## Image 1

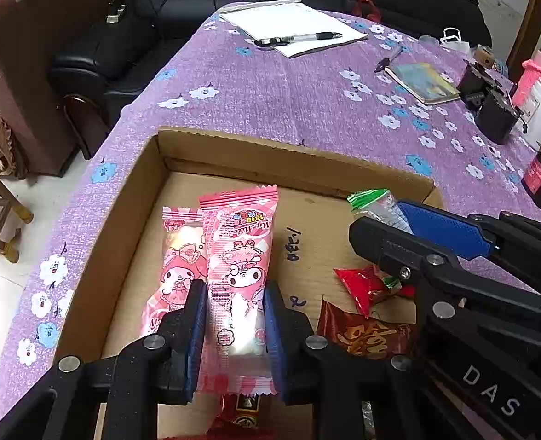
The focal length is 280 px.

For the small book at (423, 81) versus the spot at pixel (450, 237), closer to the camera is the spot at pixel (450, 237).
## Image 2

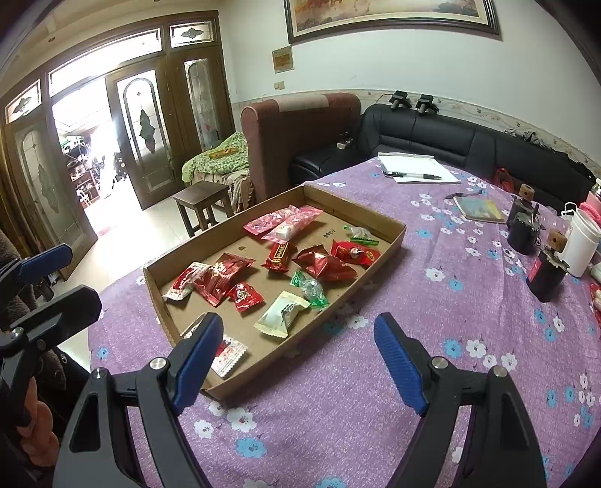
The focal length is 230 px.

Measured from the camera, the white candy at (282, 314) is 21.6 centimetres away.
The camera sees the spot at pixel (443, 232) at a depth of 32.3 centimetres.
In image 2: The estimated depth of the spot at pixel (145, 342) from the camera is 21.2 centimetres.
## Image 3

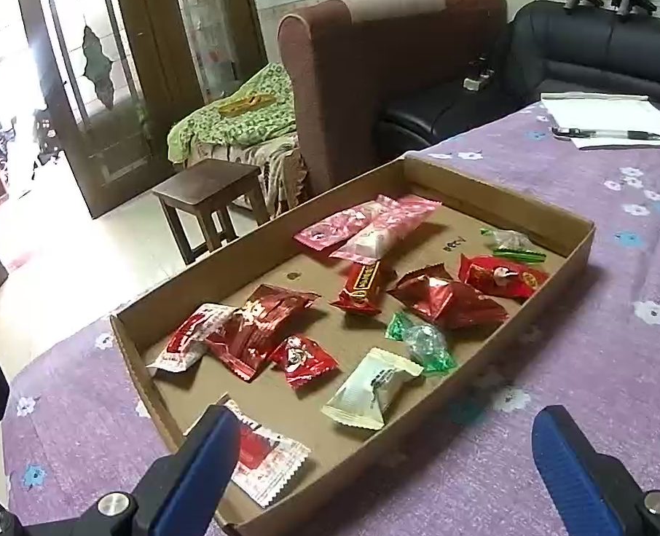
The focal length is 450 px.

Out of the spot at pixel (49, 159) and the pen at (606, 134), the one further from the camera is the spot at pixel (49, 159).
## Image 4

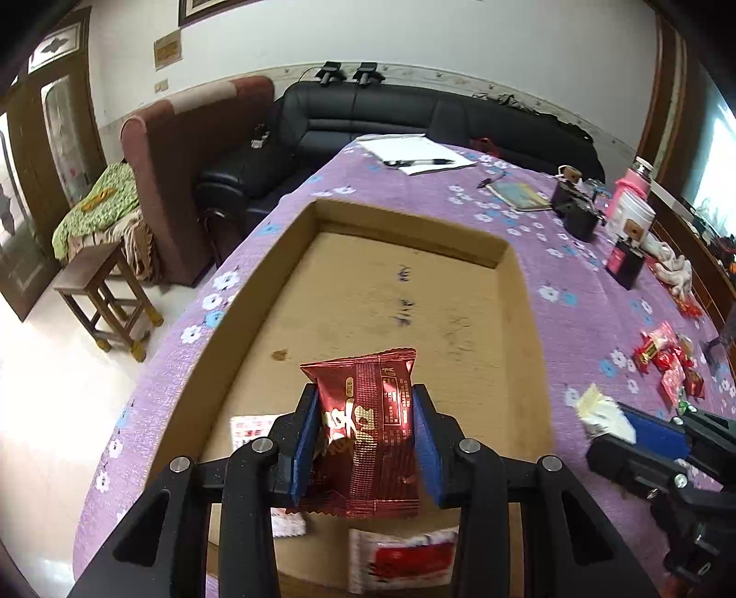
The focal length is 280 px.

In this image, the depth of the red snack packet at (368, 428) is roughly 9.9 centimetres.
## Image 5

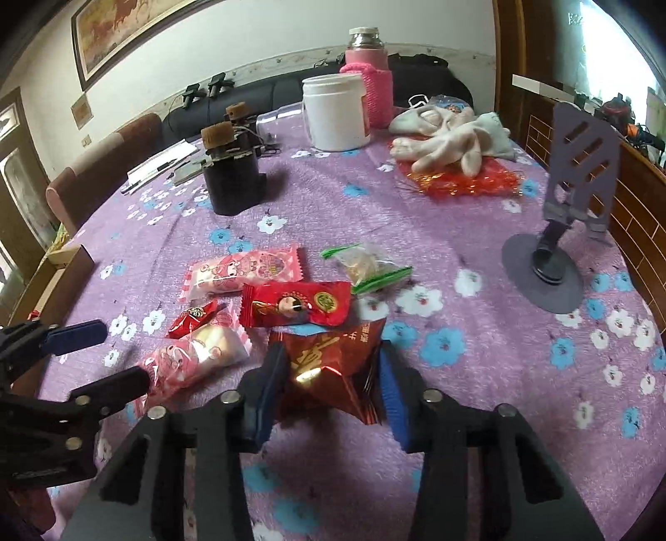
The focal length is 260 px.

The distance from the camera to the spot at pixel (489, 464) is 4.9 centimetres.
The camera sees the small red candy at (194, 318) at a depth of 14.5 centimetres.
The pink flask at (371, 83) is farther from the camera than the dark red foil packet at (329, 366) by 20.3 centimetres.
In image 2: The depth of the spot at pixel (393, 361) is 8.5 centimetres.
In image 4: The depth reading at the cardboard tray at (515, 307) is 21.2 centimetres.
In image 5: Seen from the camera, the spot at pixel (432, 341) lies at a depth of 13.1 centimetres.
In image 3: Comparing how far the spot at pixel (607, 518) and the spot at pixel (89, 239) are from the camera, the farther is the spot at pixel (89, 239).
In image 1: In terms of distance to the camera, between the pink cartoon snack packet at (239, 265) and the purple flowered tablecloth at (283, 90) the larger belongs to the purple flowered tablecloth.
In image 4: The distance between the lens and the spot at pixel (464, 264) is 27.1 centimetres.
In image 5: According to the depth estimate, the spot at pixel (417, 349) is 12.9 centimetres from the camera.
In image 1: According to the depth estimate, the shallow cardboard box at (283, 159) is 18.0 centimetres from the camera.
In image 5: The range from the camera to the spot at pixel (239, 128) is 30.5 centimetres.
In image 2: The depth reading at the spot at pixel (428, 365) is 6.8 centimetres.
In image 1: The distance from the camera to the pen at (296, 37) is 33.7 centimetres.
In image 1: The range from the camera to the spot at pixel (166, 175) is 19.5 centimetres.
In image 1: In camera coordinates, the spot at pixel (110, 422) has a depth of 4.3 centimetres.
